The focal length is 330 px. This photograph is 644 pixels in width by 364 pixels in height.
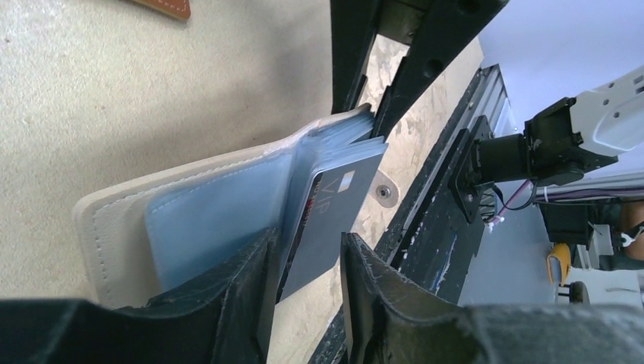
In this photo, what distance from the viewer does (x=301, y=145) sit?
13.4cm

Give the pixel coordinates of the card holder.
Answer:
(102, 227)

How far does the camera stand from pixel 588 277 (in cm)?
234.2

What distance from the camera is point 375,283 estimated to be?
0.279 feet

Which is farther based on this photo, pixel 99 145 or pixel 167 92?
pixel 167 92

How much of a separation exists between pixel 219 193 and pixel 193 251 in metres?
0.02

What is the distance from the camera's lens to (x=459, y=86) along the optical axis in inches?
19.19

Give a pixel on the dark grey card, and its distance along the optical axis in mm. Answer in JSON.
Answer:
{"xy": [333, 197], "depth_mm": 153}

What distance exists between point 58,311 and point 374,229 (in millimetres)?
262

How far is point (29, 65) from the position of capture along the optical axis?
125mm

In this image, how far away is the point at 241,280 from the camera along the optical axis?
0.09m

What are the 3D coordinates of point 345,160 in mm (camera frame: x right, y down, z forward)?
(9, -10, 144)

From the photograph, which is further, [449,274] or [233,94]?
[449,274]

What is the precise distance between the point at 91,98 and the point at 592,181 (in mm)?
841

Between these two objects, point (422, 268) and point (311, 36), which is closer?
point (311, 36)

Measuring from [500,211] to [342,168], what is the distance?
1.457ft

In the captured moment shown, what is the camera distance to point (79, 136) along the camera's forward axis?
0.440ft

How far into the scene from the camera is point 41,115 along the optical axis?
0.413ft

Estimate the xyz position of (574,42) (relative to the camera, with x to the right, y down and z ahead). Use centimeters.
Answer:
(43.6, -24.7, 56.9)
